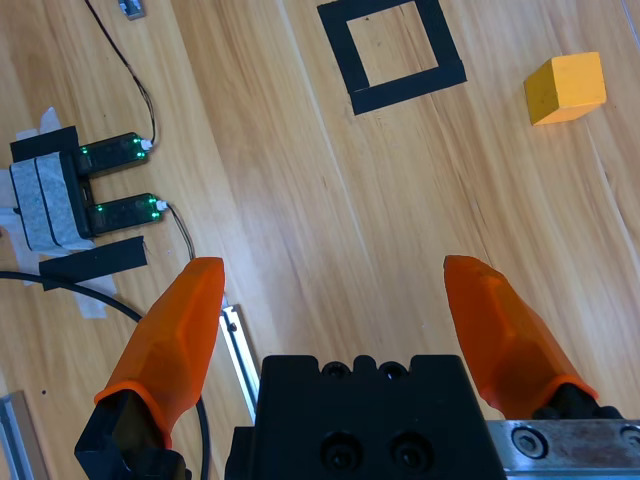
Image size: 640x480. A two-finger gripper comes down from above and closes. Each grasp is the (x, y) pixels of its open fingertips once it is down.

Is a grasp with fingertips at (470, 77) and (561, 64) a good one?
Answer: No

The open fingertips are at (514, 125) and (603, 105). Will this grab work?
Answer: Yes

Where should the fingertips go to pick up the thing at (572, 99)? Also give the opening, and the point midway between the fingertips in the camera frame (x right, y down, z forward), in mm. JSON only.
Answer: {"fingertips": [[507, 77], [588, 135]], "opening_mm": 84, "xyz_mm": [191, -119, 325]}

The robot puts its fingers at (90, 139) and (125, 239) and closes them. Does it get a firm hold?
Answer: Yes

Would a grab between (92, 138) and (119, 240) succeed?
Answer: Yes

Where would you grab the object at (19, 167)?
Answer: [[83, 140], [112, 243]]

